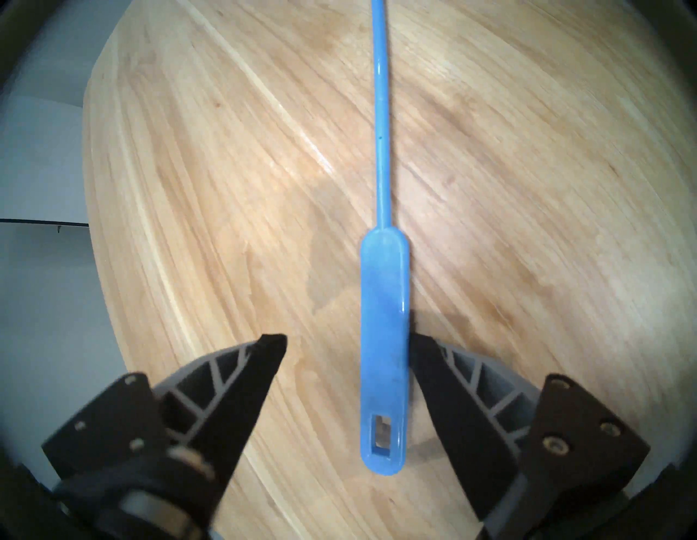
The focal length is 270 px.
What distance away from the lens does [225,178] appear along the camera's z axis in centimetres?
17.3

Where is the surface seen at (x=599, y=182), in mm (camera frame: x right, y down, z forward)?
(98, -33, 85)

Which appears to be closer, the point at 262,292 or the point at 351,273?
the point at 351,273

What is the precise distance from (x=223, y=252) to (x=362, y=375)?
121mm

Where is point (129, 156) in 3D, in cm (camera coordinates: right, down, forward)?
(-23.5, -12.1, 24.7)

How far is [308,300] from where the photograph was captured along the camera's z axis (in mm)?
144

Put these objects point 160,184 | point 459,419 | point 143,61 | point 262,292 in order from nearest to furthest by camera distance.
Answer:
1. point 459,419
2. point 262,292
3. point 160,184
4. point 143,61

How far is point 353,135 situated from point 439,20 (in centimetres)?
7.4

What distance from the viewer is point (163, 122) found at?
0.700 ft

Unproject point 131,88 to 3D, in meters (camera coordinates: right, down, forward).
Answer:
(-0.265, -0.222, 0.260)

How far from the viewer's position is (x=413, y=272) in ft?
0.387

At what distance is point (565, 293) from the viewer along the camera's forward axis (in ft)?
0.303

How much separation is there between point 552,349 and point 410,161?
0.099 m

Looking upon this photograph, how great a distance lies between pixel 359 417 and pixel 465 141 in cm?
14.1

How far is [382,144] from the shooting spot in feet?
0.394

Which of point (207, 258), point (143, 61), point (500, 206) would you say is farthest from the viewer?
point (143, 61)

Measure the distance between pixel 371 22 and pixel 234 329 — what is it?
201 millimetres

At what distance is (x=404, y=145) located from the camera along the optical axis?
12.0 centimetres

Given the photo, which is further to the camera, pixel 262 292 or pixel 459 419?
pixel 262 292

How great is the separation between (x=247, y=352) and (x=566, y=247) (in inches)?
4.92

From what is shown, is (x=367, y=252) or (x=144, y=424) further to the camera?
(x=367, y=252)

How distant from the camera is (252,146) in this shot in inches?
6.34

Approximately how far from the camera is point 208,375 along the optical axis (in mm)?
77
